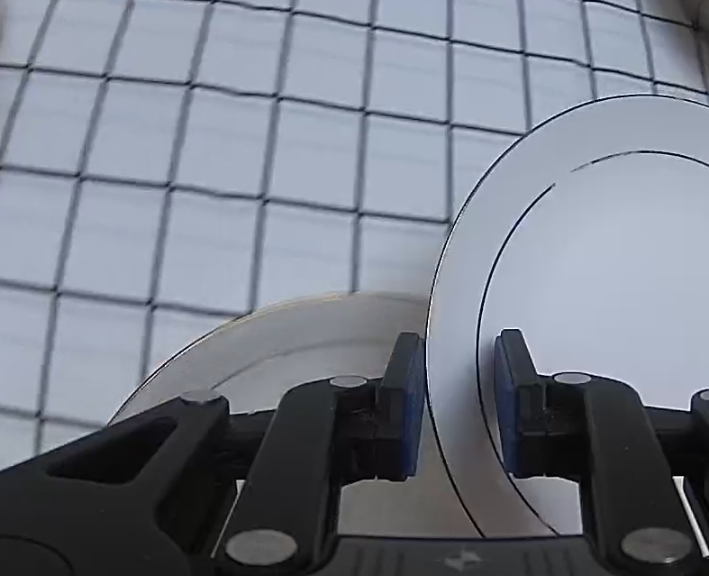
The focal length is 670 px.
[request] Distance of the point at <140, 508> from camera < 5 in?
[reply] Yes.
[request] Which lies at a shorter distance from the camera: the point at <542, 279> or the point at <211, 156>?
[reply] The point at <542, 279>.
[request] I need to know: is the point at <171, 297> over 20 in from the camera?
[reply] No.
